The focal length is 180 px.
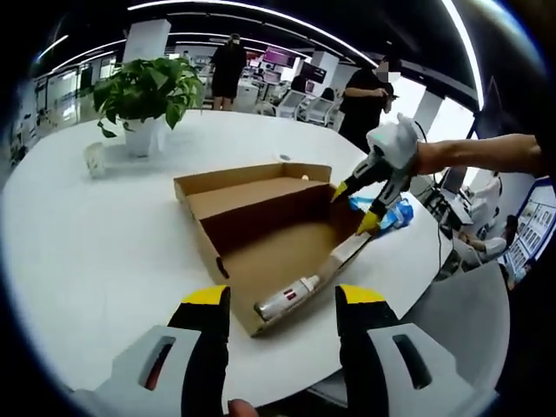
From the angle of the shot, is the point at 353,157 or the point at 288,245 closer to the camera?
the point at 288,245

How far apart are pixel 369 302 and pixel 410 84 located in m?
6.140

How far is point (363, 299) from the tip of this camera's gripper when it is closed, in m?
0.060

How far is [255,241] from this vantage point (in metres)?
0.332

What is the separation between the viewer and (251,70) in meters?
4.424

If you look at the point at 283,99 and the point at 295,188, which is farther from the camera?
the point at 283,99

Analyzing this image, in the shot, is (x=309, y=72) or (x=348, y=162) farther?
(x=309, y=72)

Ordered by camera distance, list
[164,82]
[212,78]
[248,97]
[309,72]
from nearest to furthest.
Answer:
[164,82]
[212,78]
[248,97]
[309,72]

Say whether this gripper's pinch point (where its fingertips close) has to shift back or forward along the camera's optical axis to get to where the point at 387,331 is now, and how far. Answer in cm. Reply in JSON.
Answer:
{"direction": "back", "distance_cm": 7.0}

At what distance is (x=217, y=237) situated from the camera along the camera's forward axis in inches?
10.62

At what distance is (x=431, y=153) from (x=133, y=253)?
528mm

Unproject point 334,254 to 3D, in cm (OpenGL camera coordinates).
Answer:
(8.0, -7.6, -28.0)

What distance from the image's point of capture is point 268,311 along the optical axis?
21.7 cm

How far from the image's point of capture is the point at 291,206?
1.171ft

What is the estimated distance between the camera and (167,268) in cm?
23.6

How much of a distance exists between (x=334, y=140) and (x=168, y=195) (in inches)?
39.90

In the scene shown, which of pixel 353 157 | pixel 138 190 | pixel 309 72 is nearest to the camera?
pixel 138 190

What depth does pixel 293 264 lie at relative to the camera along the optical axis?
0.319m

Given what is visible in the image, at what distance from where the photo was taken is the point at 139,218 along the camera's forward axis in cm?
27.9

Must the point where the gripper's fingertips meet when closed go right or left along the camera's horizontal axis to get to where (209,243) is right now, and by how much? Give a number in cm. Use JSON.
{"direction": "left", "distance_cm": 8.5}

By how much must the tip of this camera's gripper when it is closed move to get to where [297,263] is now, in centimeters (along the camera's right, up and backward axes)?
(2.6, -5.2, -19.8)

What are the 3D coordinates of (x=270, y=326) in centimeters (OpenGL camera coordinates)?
(-2.1, -17.1, -22.5)

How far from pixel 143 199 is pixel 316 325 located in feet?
1.371

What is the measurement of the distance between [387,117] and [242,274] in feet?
18.725

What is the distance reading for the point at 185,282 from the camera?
9.16 inches

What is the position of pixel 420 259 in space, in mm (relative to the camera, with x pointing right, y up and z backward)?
(420, -161, -437)

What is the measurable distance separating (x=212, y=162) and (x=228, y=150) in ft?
0.340
